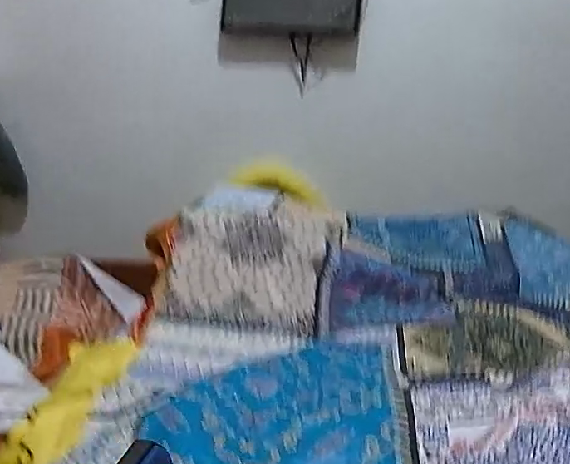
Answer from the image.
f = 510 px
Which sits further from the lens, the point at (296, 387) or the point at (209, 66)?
point at (209, 66)
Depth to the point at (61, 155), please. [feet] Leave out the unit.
5.3
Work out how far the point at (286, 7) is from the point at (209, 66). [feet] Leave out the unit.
1.0
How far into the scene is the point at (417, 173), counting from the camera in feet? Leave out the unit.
5.2
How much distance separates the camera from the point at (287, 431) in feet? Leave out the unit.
1.3
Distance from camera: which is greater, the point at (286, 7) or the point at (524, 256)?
point at (286, 7)
